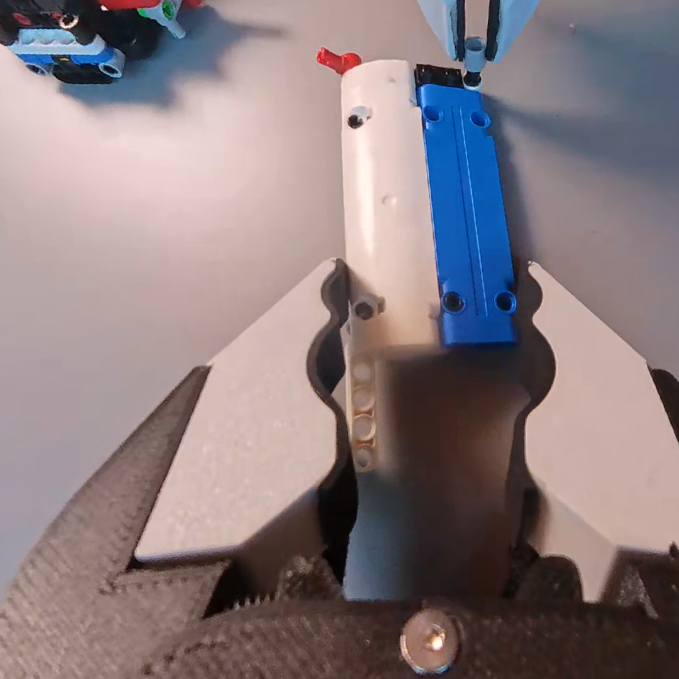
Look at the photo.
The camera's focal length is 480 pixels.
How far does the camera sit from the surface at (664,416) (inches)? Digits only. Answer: 2.9
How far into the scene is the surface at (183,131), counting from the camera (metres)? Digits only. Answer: 0.196
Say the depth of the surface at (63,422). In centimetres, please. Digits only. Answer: 18.7
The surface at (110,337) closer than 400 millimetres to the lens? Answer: yes
